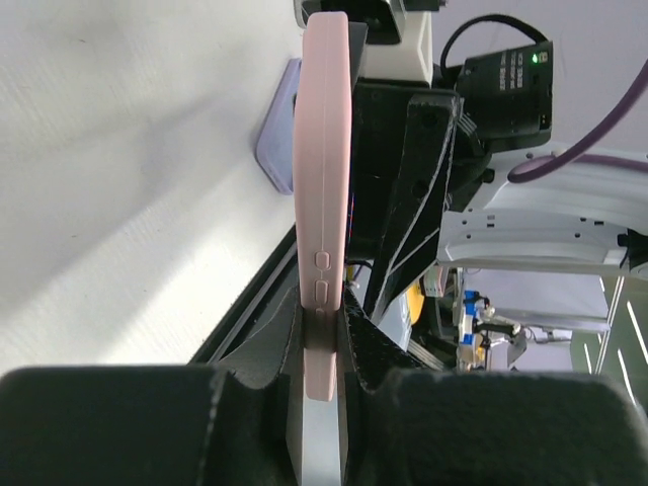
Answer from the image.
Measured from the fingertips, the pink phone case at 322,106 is 7.8 centimeters away.
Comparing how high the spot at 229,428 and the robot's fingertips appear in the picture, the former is lower.
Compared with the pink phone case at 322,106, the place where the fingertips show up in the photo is lower.
